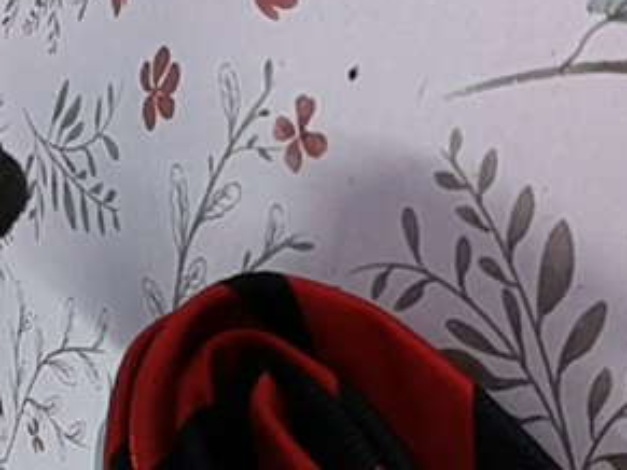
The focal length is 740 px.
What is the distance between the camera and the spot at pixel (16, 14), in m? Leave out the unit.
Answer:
0.212
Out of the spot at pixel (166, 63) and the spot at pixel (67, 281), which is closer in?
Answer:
spot at pixel (166, 63)
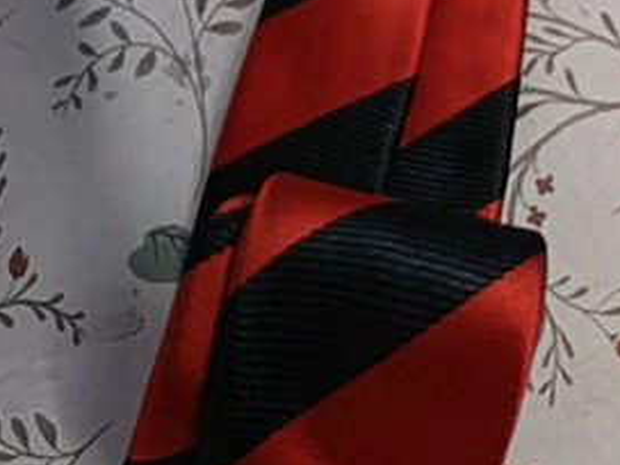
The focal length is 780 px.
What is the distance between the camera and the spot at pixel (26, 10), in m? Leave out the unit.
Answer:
0.175
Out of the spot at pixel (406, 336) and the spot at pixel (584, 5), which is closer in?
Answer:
spot at pixel (406, 336)
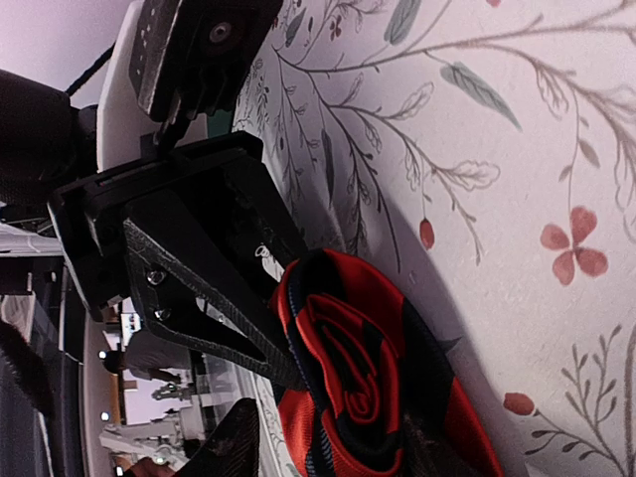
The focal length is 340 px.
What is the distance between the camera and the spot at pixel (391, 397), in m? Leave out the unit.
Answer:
0.077
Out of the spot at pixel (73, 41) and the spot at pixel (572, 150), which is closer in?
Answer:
spot at pixel (572, 150)
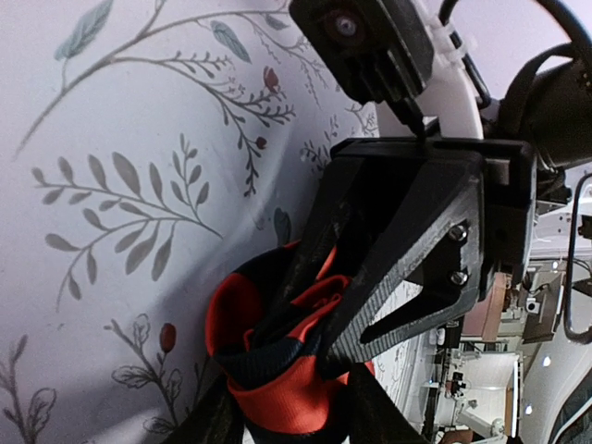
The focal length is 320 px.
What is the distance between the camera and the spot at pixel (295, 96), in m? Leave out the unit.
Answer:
0.138
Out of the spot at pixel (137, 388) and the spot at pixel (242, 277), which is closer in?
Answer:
spot at pixel (137, 388)
